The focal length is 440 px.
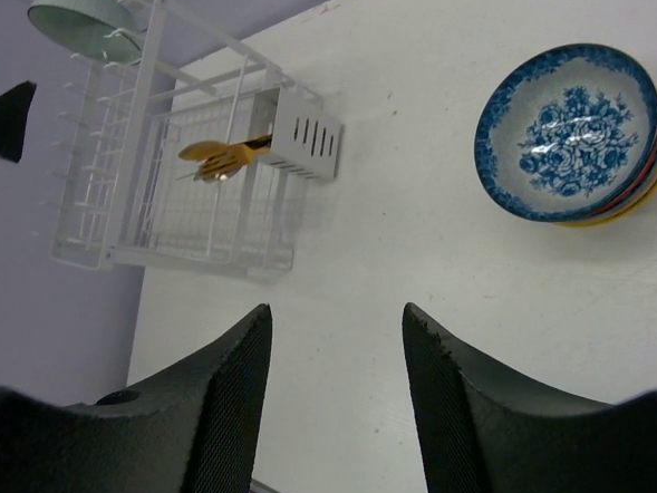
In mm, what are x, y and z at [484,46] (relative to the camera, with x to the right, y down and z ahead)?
(171, -219, 471)

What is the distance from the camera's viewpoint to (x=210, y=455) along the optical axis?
7.9 centimetres

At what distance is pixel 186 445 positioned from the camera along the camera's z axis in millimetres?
67

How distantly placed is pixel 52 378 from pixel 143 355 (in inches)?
6.13

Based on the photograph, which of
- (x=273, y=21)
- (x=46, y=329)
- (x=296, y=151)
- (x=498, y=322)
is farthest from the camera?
(x=46, y=329)

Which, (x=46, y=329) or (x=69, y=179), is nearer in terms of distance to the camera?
(x=69, y=179)

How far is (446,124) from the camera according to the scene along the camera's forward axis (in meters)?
0.49

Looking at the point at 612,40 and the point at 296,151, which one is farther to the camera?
the point at 296,151

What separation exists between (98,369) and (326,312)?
21.99 inches

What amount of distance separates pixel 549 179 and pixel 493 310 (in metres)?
0.15

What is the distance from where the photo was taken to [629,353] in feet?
1.12

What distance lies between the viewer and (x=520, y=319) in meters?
0.40

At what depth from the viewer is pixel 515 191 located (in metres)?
0.32

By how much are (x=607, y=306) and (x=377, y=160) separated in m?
0.30

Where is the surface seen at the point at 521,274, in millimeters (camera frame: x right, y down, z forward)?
(182, 27, 407)

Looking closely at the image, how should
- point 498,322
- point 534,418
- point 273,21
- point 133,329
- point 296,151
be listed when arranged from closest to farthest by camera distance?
point 534,418 → point 498,322 → point 296,151 → point 273,21 → point 133,329

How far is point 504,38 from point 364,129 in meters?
0.19

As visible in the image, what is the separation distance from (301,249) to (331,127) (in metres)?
0.17

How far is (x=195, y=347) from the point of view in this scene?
73.3cm

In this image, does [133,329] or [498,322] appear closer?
[498,322]

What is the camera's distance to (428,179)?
0.49 m

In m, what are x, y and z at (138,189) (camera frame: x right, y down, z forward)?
(-0.384, -0.117, 0.899)

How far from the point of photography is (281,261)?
0.63 meters
